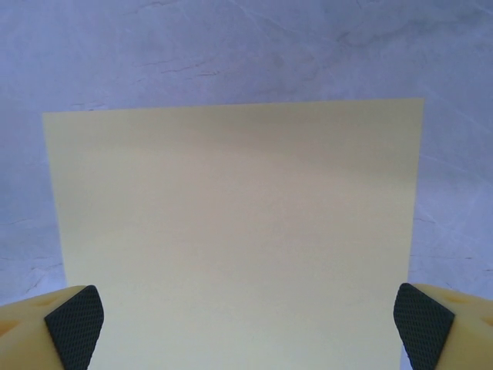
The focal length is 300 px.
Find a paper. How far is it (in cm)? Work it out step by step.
Location: (239, 234)
Edges: (61, 234), (410, 234)
Size in pixels = 410 - 61 = 349 px
Actual size ~ 19.5 cm
Distance from the camera = focal length * actual size / size in pixels = 300 * 19.5 / 349 = 16.8 cm
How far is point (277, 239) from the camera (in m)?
0.16
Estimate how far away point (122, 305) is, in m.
0.18
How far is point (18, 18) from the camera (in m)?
0.16
